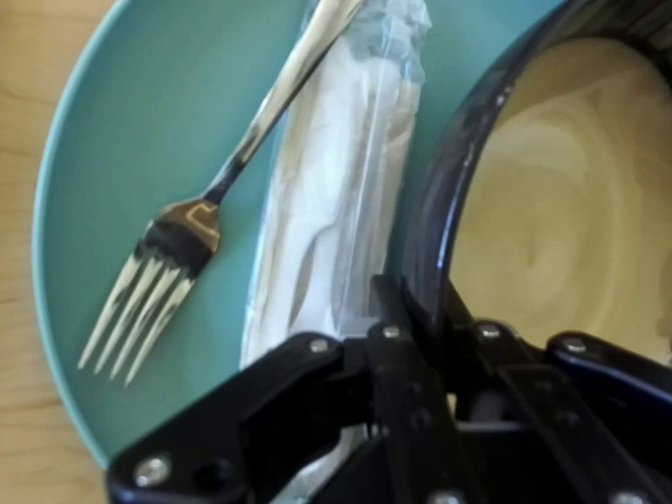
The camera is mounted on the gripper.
| farther one between the shallow round bowl at x=563, y=209 and the surface at x=87, y=458 | shallow round bowl at x=563, y=209 |
| the shiny metal fork at x=199, y=213 depth (from camera) (meters) | 0.157 |
| the round teal plate at x=143, y=112 depth value (meters) | 0.150 |
